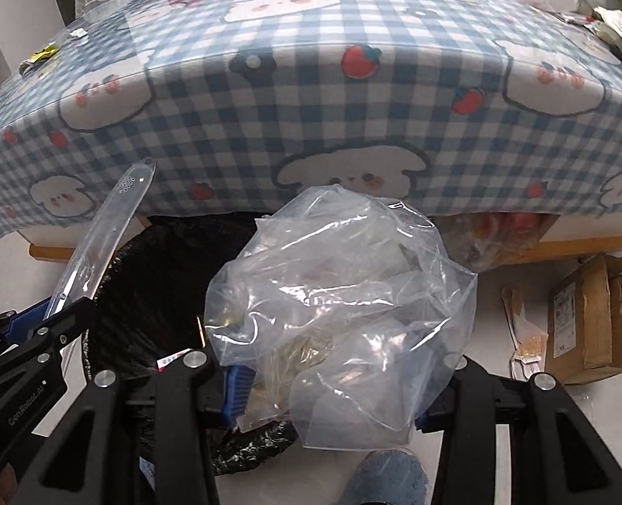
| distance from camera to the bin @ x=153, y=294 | 386 mm |
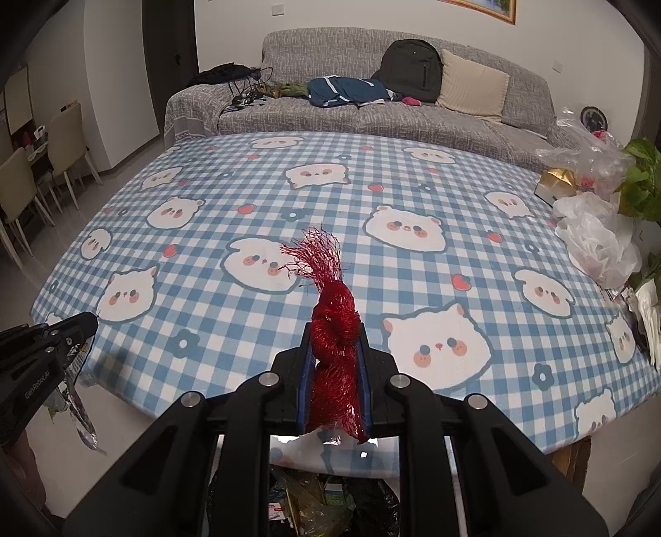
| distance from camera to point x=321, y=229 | 300 mm |
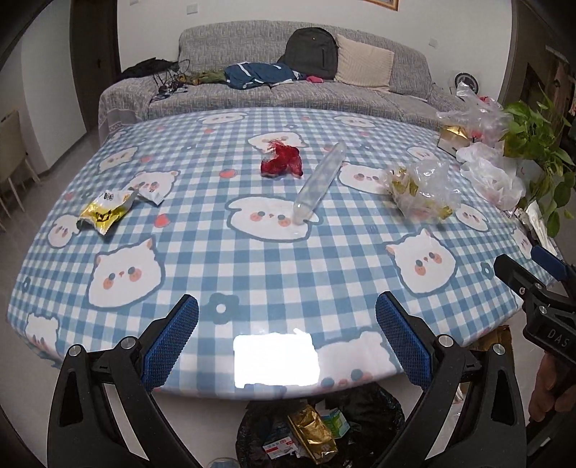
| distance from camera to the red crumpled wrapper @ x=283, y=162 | 302 mm |
